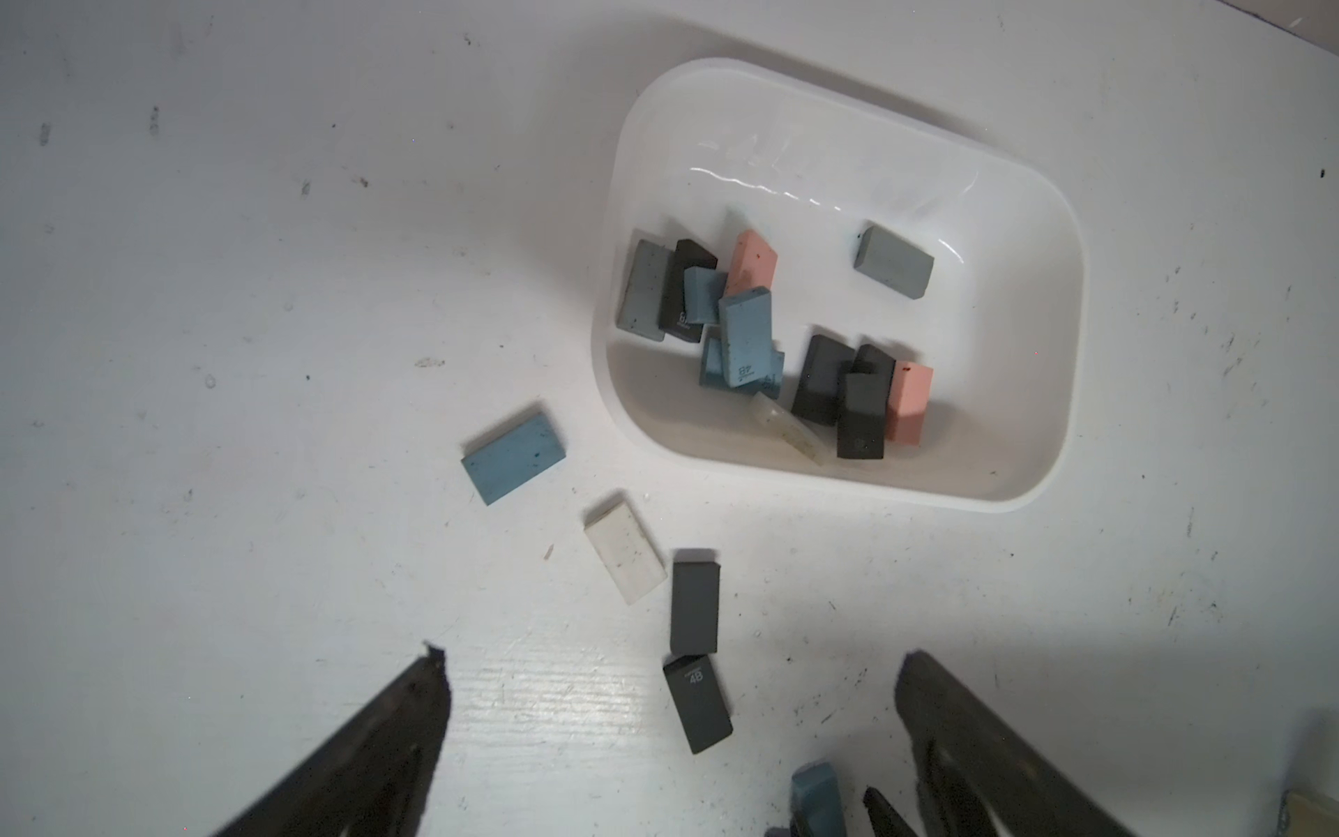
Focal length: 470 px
real length of the blue eraser near (513, 457) in centimetres? Number only.

4.4

The blue eraser near (513, 457) and the pink eraser near (909, 396): which one is nearer to the camera?

blue eraser

gripper aperture needed for the blue eraser near (513, 457) in centimetres? Number only.

2.4

How far into the scene is the plain white eraser near (616, 533), counting from the camera in centimetres? Number only.

24.0

